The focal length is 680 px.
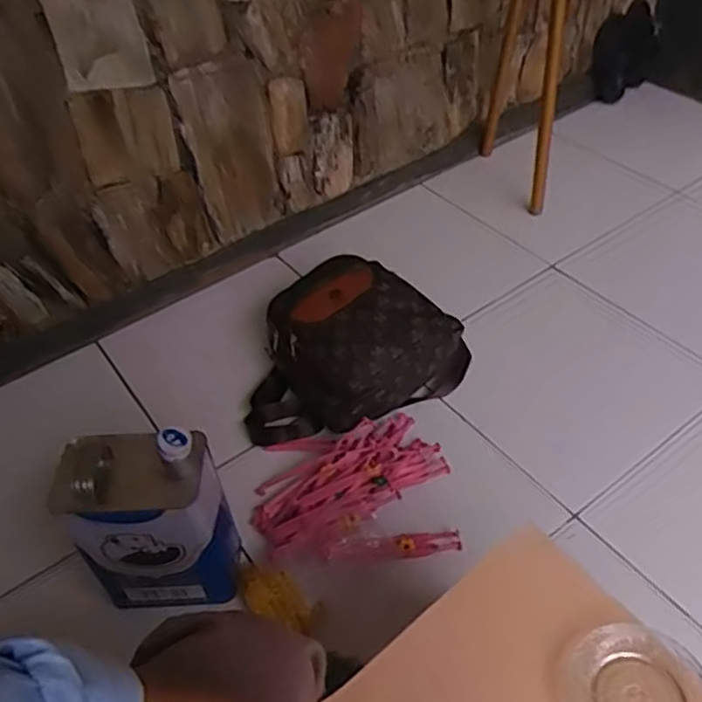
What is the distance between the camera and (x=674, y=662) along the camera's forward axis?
573mm

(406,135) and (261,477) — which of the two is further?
(406,135)

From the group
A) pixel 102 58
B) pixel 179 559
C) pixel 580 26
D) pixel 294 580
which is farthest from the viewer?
pixel 580 26

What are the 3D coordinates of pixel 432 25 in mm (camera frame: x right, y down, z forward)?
(157, -624, 1309)

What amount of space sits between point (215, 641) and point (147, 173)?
849 millimetres

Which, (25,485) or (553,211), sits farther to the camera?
(553,211)

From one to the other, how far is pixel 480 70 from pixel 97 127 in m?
0.810

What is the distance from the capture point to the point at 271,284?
4.410ft

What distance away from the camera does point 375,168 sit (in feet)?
4.553

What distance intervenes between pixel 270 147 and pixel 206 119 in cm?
14.0

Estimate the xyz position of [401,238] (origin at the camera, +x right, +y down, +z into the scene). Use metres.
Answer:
(0.106, -0.236, 1.435)

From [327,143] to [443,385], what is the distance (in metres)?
0.537

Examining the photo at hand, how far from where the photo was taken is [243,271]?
1.310 meters

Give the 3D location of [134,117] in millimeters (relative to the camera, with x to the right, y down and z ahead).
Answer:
(-333, -358, 1047)

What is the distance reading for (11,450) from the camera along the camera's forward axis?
1224mm

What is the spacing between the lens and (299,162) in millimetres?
1291

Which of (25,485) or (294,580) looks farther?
(25,485)

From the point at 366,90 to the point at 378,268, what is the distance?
0.413m

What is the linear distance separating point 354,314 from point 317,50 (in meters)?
0.498

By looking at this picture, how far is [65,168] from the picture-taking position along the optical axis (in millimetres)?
1050

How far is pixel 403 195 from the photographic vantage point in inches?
55.77

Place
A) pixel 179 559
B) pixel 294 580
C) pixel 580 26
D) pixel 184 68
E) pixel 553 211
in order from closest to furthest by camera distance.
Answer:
pixel 179 559
pixel 294 580
pixel 184 68
pixel 553 211
pixel 580 26

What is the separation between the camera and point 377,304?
1022mm
